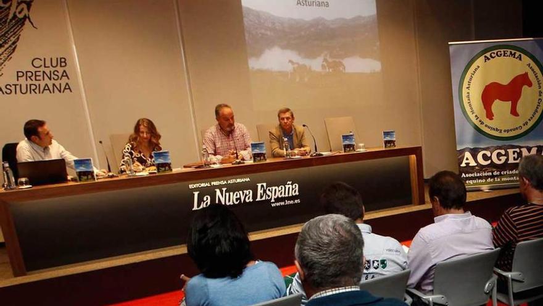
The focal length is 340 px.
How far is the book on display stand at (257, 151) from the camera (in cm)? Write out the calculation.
Endpoints: (258, 141), (258, 162)
True size ≈ 17.8 cm
Size in the image = 162 − 141 = 21 px
Depth = focal length × true size / size in the image = 340 × 17.8 / 21 = 288.2 cm
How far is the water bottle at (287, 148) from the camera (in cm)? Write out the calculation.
Endpoints: (285, 137), (288, 157)
True size ≈ 19.0 cm
Size in the image = √((288 − 285)² + (157 − 137)²) = 20 px
Depth = focal length × true size / size in the image = 340 × 19.0 / 20 = 323.0 cm
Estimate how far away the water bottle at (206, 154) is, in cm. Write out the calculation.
Endpoints: (204, 145), (207, 166)
True size ≈ 18.4 cm
Size in the image = √((207 − 204)² + (166 − 145)²) = 21 px
Depth = focal length × true size / size in the image = 340 × 18.4 / 21 = 297.9 cm
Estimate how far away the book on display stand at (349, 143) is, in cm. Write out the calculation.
Endpoints: (348, 133), (348, 152)
True size ≈ 18.9 cm
Size in the image = 152 − 133 = 19 px
Depth = focal length × true size / size in the image = 340 × 18.9 / 19 = 338.2 cm
